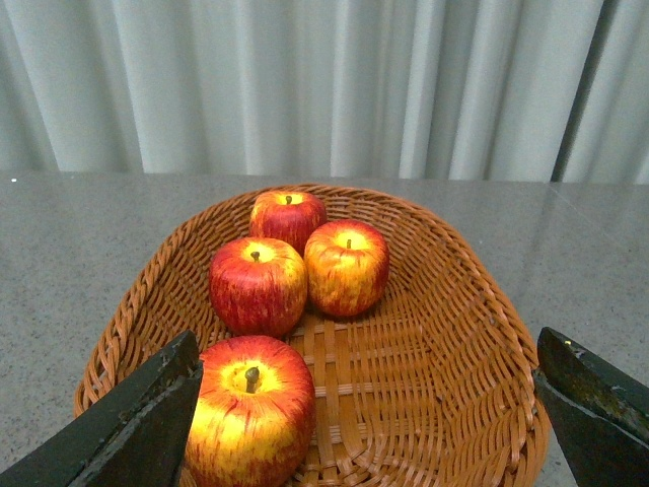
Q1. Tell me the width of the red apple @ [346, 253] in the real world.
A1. Just about 60 mm.

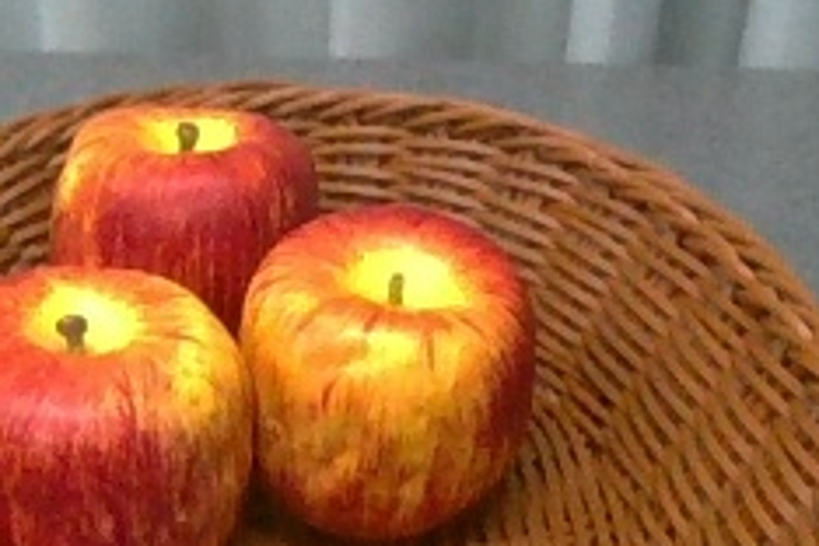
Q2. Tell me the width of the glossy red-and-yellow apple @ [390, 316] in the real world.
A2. Just about 60 mm.

